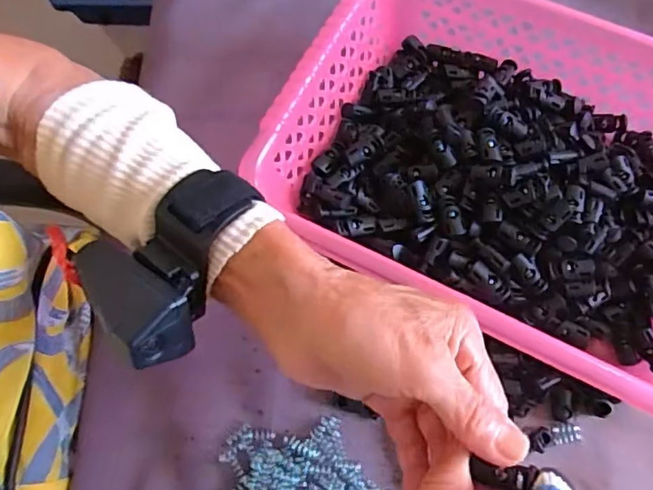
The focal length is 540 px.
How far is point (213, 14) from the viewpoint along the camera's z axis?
0.460m

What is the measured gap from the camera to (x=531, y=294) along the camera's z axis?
1.058 feet

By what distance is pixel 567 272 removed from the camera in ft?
1.051

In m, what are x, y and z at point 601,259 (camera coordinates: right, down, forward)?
(0.174, 0.009, 0.324)

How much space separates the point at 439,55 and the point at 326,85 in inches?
4.00

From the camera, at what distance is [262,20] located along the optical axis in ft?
1.490

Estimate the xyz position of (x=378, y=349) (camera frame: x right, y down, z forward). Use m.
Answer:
(0.022, 0.041, 0.221)

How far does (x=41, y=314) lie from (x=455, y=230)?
25.8cm

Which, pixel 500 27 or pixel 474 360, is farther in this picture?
pixel 500 27

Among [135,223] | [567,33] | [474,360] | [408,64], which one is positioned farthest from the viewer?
[408,64]

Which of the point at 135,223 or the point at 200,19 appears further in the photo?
the point at 200,19

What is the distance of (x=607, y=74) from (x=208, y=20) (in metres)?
0.323

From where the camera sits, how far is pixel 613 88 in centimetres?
35.0

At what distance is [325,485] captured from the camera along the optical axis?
13.40 inches

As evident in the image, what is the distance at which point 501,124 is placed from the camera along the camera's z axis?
13.39 inches

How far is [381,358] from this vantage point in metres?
0.221

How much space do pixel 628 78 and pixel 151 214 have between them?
1.025ft

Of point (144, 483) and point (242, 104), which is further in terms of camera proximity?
point (242, 104)

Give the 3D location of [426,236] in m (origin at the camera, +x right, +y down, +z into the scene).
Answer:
(0.065, -0.006, 0.340)

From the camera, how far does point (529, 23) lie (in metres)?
0.346

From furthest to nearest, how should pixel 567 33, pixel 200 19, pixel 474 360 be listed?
pixel 200 19 → pixel 567 33 → pixel 474 360

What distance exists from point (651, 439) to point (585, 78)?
0.785 ft

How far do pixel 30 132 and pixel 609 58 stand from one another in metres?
0.348
